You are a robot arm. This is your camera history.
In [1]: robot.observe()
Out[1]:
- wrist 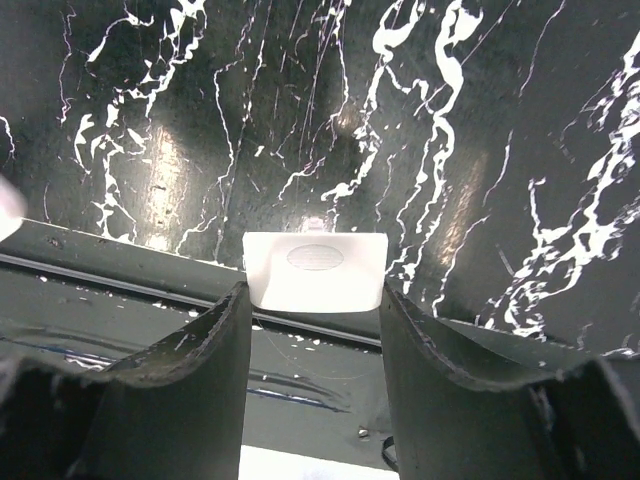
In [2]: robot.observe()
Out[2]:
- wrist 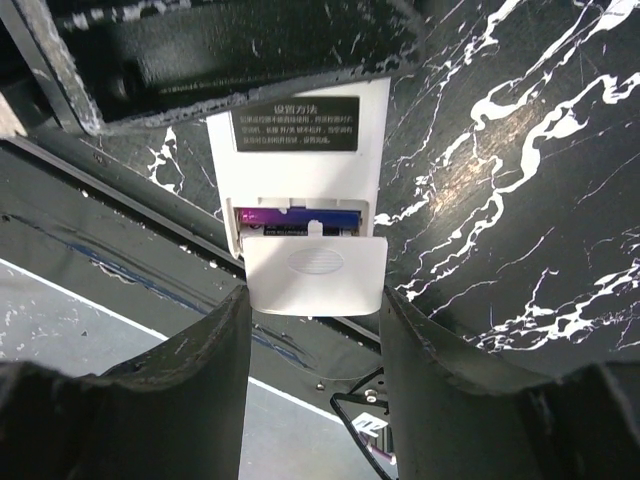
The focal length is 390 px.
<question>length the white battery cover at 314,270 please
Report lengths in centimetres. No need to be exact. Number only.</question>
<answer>5</answer>
